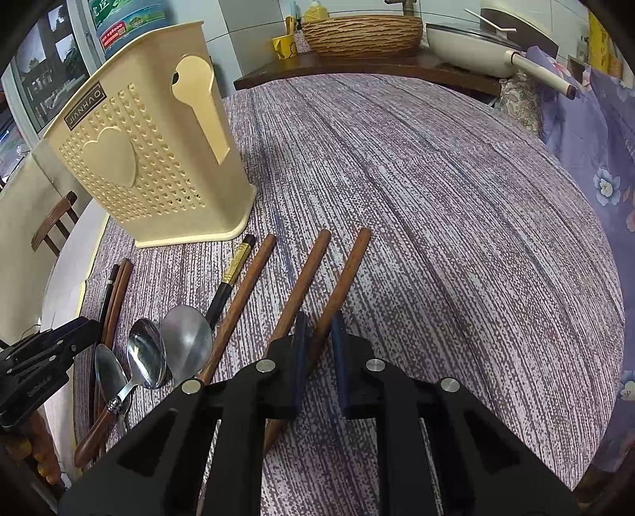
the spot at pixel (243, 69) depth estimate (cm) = 62.7
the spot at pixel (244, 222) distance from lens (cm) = 17.8
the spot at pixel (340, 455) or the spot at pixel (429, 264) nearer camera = spot at pixel (340, 455)
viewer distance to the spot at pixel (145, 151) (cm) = 10.7
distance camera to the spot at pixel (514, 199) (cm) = 15.4
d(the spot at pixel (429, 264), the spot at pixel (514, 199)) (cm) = 11.5
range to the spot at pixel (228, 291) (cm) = 14.8
